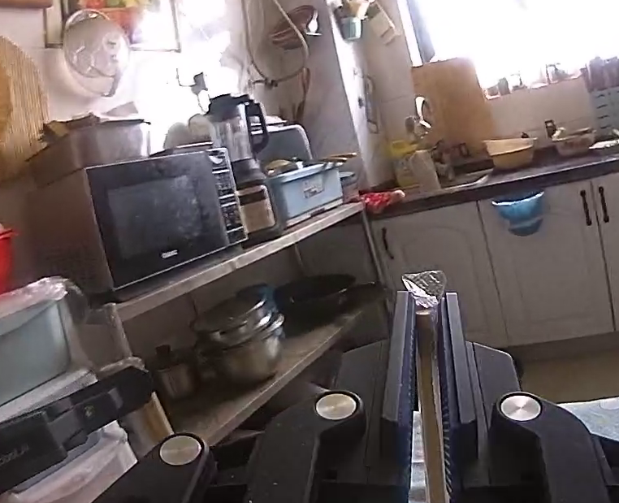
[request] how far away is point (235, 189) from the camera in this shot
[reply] Depth: 1.40 metres.
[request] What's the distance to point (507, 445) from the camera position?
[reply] Maybe 0.07 metres.
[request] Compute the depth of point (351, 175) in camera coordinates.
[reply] That's 2.00 metres.
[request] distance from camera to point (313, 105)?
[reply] 2.16 metres from the camera.
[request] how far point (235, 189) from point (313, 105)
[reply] Around 0.92 metres, point to point.
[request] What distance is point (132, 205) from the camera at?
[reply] Roughly 1.06 metres.
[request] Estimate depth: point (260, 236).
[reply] 1.43 metres from the camera.
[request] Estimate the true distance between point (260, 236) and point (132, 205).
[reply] It comes to 0.45 metres.
